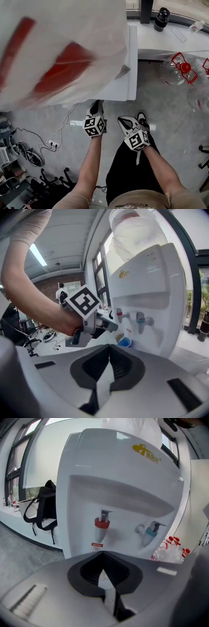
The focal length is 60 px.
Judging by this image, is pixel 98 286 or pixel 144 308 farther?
pixel 98 286

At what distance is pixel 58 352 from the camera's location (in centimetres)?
88.9

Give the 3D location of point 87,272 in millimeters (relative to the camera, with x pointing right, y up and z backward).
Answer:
(-745, 1747, -2294)

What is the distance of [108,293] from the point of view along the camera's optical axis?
5.447ft

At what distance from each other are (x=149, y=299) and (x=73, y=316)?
225 millimetres

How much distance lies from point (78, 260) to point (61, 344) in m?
3.460

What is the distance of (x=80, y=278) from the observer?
3.059m

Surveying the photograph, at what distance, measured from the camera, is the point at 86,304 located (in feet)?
0.620

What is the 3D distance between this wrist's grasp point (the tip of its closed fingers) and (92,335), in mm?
145

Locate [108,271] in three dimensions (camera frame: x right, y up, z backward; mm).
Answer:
(98, 1160, -1487)

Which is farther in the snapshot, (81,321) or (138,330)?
(81,321)

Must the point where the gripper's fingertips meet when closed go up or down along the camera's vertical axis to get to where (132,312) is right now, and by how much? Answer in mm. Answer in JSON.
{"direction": "up", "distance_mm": 57}

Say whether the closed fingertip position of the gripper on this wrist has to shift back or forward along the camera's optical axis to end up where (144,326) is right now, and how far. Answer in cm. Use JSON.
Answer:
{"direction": "forward", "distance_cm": 4.1}

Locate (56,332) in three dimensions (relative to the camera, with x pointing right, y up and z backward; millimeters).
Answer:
(-1550, -606, -1661)

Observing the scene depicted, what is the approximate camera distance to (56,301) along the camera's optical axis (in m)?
2.803

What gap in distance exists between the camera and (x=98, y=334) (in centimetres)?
24.3

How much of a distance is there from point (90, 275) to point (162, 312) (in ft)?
9.134

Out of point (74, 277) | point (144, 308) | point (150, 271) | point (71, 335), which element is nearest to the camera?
point (150, 271)

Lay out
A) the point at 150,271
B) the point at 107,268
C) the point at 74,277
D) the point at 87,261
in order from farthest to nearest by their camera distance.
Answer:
the point at 74,277, the point at 87,261, the point at 107,268, the point at 150,271

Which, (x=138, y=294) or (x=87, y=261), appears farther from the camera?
(x=87, y=261)

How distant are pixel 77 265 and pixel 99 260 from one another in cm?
167.9

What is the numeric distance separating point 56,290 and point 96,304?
3.741m

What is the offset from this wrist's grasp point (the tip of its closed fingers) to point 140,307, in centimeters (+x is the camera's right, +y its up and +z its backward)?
(9.1, 7.1, -3.8)

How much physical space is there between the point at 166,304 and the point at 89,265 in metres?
3.002

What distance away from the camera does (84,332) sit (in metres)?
0.215

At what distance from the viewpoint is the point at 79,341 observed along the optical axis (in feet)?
0.698

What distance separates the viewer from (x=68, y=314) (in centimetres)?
19.2
